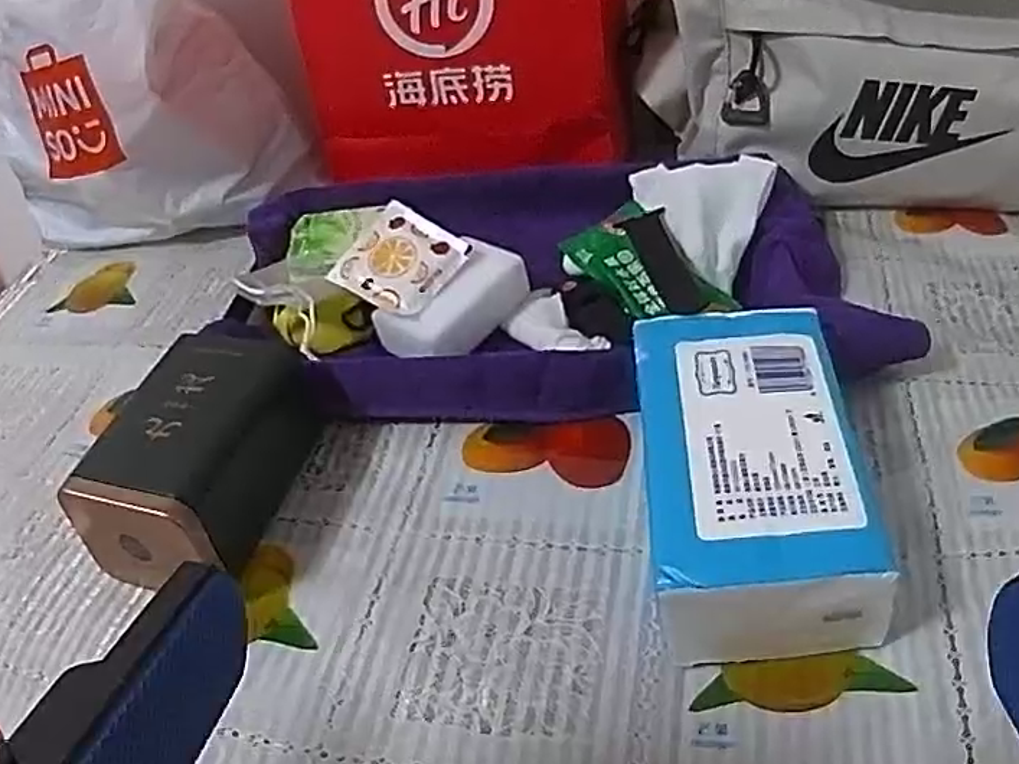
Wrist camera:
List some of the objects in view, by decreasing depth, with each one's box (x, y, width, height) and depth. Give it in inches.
- green snack packet: [561, 203, 176, 116]; 20.7 in
- green snack packet: [284, 206, 97, 64]; 20.0 in
- purple fabric basket: [215, 164, 715, 258]; 19.8 in
- dark green box: [59, 330, 264, 258]; 13.8 in
- blue and white box: [634, 308, 262, 358]; 12.4 in

